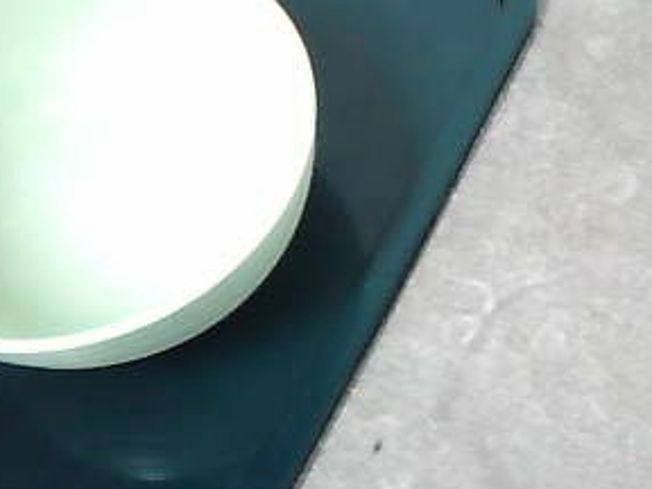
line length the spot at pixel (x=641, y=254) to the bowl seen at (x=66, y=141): 7.4 inches
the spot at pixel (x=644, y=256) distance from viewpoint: 12.5 inches
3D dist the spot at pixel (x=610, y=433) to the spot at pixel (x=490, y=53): 5.5 inches
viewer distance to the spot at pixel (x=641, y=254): 12.5 inches
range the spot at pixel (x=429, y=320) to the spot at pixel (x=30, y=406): 4.8 inches
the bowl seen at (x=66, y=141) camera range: 13.9 inches
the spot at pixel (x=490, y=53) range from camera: 14.0 inches
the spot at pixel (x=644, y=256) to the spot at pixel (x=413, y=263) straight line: 2.9 inches
